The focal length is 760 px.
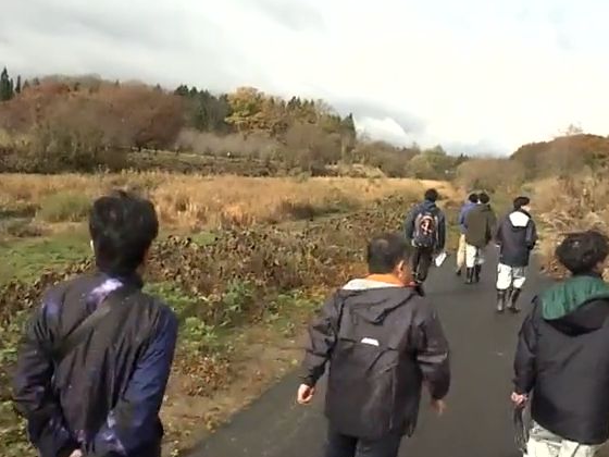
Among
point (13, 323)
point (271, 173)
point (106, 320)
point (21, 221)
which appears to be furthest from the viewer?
point (271, 173)

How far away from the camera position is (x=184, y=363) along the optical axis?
6887mm

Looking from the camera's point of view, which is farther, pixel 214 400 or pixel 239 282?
pixel 239 282

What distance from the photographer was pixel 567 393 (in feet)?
13.3

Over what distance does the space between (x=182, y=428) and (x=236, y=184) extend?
2775 centimetres

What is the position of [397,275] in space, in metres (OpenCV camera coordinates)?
(0.44, 0.23, 3.72)

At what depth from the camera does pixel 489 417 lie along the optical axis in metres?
6.28

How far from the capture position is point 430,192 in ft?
36.1

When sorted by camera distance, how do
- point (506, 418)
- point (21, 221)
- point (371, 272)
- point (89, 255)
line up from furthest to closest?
point (21, 221) → point (89, 255) → point (506, 418) → point (371, 272)

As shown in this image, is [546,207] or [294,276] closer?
[294,276]

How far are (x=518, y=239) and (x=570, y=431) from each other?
6.91 metres

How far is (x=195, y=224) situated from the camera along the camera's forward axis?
21.7m

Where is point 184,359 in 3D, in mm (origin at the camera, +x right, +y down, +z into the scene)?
(-1127, 1232, 7015)

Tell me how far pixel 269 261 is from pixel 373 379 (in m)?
8.42

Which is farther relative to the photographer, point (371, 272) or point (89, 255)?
point (89, 255)

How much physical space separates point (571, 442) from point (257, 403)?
2.87 meters

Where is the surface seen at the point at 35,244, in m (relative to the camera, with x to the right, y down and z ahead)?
(-6.67, 0.38, 18.21)

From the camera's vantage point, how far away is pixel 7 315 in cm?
824

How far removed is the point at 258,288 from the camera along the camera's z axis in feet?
34.9

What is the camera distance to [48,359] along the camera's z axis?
2.42 meters

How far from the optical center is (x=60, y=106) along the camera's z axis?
175 ft

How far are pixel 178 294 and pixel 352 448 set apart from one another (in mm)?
5960

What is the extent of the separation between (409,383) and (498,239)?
7830mm
